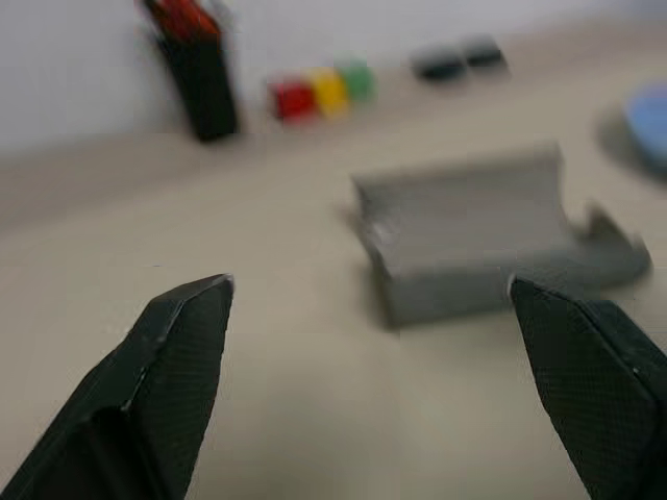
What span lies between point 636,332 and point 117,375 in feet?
0.271

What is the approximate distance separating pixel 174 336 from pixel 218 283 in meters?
0.025

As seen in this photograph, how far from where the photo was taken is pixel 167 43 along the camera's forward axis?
1.469 ft

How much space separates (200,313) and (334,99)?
517mm

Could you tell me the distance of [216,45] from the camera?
444 millimetres

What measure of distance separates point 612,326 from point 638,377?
11 mm

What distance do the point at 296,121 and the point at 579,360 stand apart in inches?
20.44

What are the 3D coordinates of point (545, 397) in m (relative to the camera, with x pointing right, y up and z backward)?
(0.045, -0.031, -0.087)

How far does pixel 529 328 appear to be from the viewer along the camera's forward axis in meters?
0.094

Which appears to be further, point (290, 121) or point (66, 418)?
point (290, 121)

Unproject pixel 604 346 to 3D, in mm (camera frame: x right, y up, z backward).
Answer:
(44, -15, -67)

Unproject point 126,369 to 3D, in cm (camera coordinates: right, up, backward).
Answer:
(-3.1, -1.8, -6.1)

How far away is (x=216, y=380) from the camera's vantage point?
0.283 feet

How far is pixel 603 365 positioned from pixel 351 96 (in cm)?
54.5

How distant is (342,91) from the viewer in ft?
1.806

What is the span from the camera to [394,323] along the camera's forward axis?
262 millimetres

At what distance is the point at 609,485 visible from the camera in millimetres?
66

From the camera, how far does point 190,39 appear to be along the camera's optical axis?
0.438 metres

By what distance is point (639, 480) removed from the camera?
0.061 m
